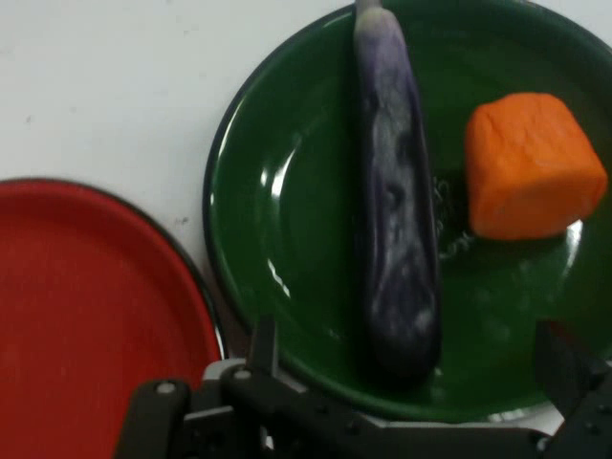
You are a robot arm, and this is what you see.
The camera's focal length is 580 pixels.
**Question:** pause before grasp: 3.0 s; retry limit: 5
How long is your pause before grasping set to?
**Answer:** 3.0 s

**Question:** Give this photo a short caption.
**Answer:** Eggplant and orange chunk on green plate

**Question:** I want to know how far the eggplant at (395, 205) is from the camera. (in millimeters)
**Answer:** 262mm.

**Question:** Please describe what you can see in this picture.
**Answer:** A long purple eggplant and a chunky orange piece that looks like carrot sit on a glossy green plate, with a red plate to the left on a white surface and my black gripper at the bottom edge.

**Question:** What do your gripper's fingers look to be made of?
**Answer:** Black plastic or metal

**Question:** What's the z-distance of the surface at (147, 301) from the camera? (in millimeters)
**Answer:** 298mm.

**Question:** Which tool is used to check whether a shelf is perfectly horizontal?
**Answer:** A spirit level

